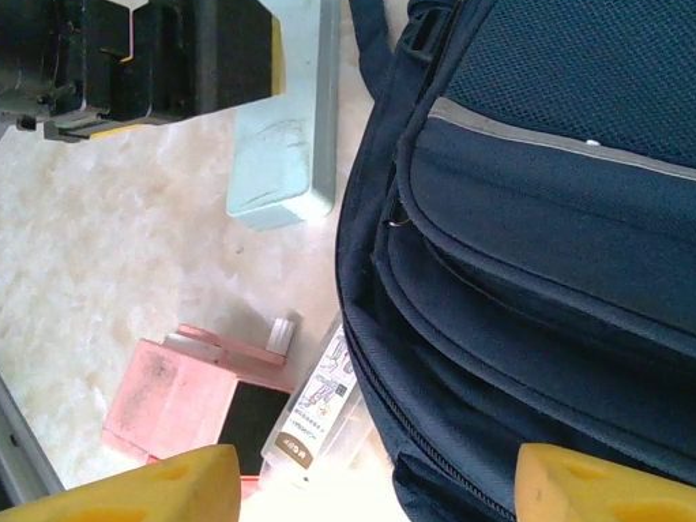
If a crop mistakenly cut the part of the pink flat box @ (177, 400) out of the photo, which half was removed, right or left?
left
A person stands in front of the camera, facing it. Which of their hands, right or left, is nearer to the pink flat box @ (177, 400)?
right
